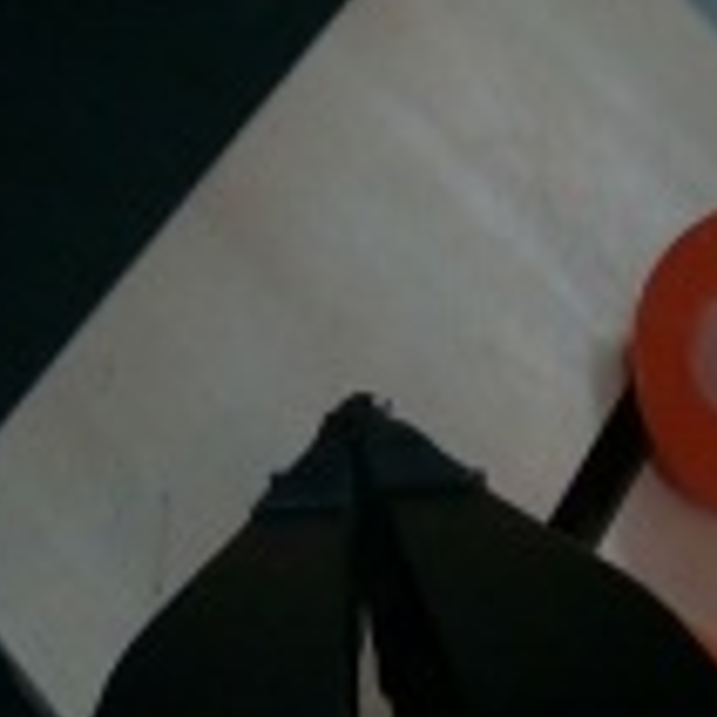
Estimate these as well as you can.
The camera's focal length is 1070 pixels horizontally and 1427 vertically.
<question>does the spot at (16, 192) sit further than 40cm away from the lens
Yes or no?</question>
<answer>no</answer>
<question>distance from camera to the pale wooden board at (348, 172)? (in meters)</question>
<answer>0.174m</answer>
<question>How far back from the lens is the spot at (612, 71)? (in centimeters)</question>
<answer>18.7cm</answer>
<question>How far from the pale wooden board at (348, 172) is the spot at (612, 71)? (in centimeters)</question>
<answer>5.1cm</answer>
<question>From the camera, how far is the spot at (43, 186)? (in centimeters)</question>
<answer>32.1cm</answer>
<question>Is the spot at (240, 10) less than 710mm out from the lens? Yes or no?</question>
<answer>yes</answer>
